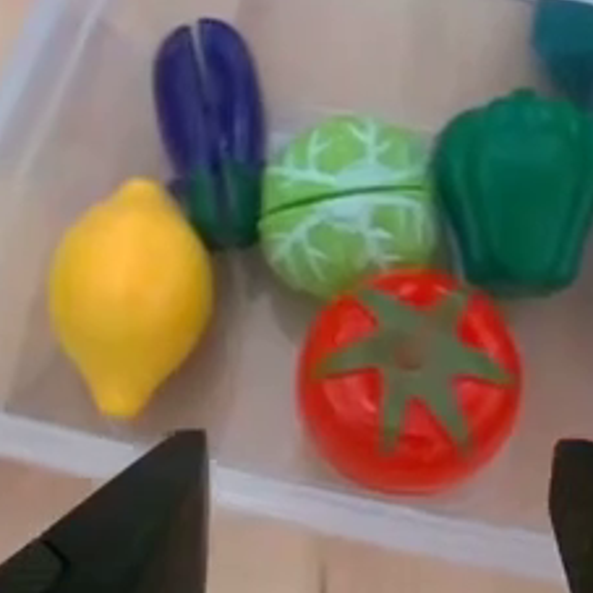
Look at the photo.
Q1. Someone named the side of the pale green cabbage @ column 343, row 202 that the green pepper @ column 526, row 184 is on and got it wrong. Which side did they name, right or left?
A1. left

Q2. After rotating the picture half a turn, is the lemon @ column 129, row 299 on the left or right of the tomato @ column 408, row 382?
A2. right

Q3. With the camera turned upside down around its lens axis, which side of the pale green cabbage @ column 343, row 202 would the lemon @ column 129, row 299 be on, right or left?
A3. right

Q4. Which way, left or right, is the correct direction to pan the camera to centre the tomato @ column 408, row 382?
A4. right

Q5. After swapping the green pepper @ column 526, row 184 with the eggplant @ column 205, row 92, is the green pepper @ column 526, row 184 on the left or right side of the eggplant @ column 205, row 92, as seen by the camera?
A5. left

